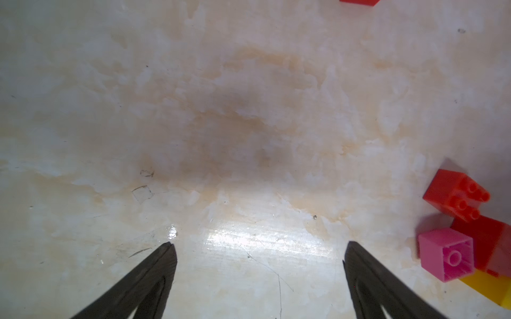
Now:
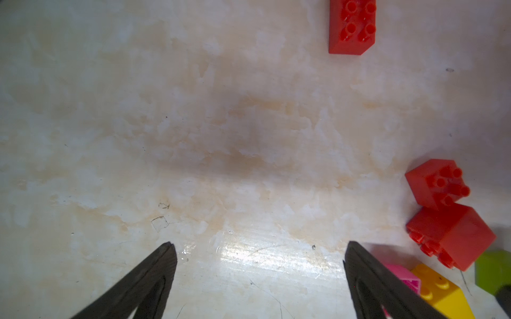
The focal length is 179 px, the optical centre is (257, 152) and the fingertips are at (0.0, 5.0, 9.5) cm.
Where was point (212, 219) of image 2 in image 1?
[205, 188]
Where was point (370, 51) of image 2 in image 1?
[383, 3]
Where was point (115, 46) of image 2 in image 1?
out of view
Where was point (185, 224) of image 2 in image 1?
[173, 194]
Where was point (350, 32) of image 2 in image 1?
out of view
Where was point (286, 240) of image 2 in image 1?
[287, 210]
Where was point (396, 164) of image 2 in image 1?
[402, 130]
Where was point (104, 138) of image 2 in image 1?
[67, 89]
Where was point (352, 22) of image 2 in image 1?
out of view
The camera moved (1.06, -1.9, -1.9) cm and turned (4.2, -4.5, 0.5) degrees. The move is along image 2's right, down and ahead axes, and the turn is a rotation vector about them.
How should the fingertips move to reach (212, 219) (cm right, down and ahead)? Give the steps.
Match in image 1: (205, 188)
Lens distortion: small, but non-square pixels can throw off triangulation
Depth: about 16.4 cm
Right of the camera: about -4.1 cm
Down from the camera: about 5.7 cm
Offset = (right, down, depth) - fingertips = (-4.1, 5.7, 16.4) - (0.0, 5.0, 9.5) = (-4.1, 0.7, 6.9) cm
Would closing now pinch that exact spot? no
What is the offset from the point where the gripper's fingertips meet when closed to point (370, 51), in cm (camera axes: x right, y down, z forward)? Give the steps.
Match in image 1: (383, 3)
Lens distortion: small
Without the rotation = (383, 3) rotated by (-4.2, 4.5, -0.5) degrees = (396, 15)
Disparity in y = 15 - 51 = -36 px
Pixels from centre = 15 - 152 = -137 px
Depth = (focal length * move down - pixels from centre * move ahead) / disparity = (179 * (-1.9) - (-137) * (-1.9)) / (-36) = (-340.1 - 260.3) / (-36) = -600.4 / (-36) = 16.7 cm
Right of the camera: about 10.6 cm
Down from the camera: about -8.8 cm
Offset = (right, down, depth) - fingertips = (10.6, -8.8, 16.7) - (0.0, 5.0, 9.5) = (10.6, -13.8, 7.2) cm
Would closing now pinch that exact spot? no
